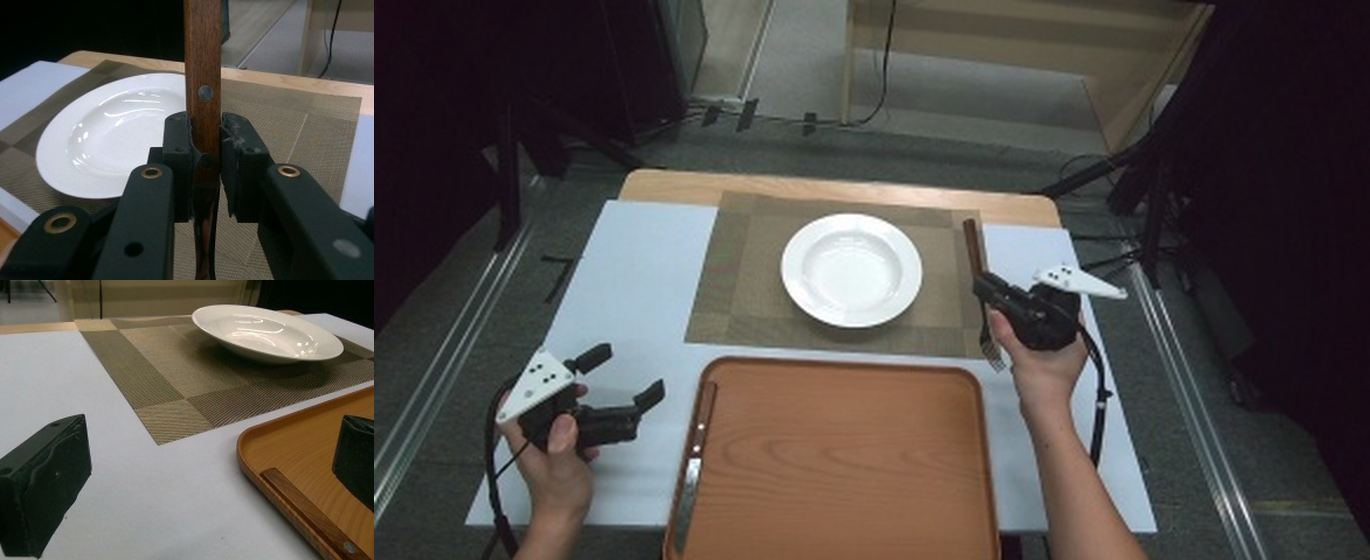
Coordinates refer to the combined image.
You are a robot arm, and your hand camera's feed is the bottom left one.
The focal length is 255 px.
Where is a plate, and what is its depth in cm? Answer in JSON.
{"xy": [267, 331], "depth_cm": 42.4}
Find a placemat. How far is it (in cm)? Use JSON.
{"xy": [182, 379], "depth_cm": 28.8}
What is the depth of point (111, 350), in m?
0.325
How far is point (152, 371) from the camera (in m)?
0.294
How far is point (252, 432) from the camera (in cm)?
20.8
